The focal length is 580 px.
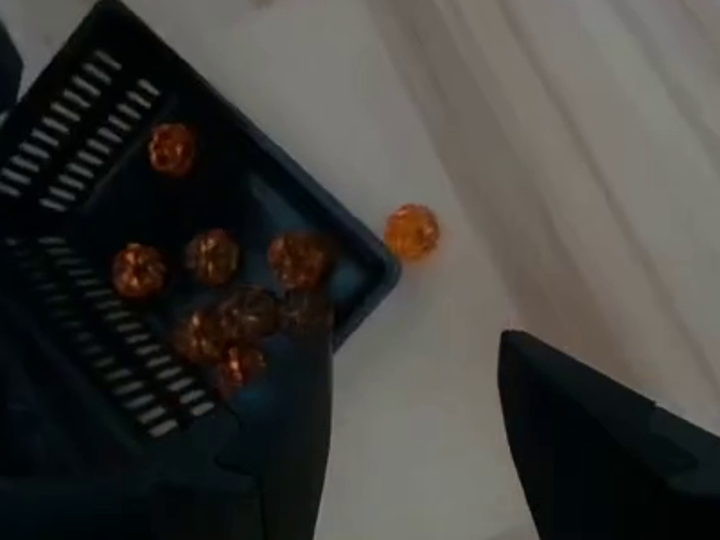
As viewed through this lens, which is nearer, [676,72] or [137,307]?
[676,72]

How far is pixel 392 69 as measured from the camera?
0.244m

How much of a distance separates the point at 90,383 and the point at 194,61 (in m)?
0.149

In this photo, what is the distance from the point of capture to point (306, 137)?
251 mm

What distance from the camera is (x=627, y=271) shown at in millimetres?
219

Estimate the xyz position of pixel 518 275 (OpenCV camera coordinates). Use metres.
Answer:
(0.061, 0.002, 0.227)

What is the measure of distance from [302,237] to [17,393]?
0.506 feet

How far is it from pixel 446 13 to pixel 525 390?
7.70 inches

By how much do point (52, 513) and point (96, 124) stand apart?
0.235 m

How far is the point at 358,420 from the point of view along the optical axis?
9.33 inches

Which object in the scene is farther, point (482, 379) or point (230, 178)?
point (230, 178)

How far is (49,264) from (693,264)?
0.846 feet

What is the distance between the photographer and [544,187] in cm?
22.7

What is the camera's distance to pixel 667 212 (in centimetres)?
21.7

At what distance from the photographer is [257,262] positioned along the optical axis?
0.820ft

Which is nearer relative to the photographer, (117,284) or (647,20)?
(647,20)

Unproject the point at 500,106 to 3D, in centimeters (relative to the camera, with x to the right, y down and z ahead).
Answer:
(5.6, -6.6, 23.3)

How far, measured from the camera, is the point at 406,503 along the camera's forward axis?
0.230 meters

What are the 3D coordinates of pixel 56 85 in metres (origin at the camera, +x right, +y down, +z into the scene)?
(-0.116, -0.071, 0.219)

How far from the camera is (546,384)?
0.275ft

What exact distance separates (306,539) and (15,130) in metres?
0.208
